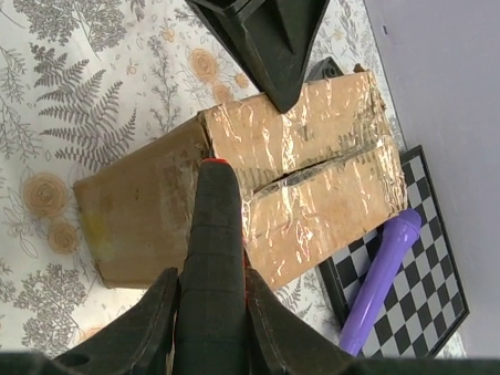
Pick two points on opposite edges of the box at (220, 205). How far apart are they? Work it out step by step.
Actual size ≈ 26.8 cm
Endpoints: (89, 249), (395, 147)
Size in pixels = √((395 − 89)² + (249 − 147)²) = 323 px
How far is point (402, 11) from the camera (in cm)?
69.9
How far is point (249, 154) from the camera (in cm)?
24.5
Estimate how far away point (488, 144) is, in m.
0.670
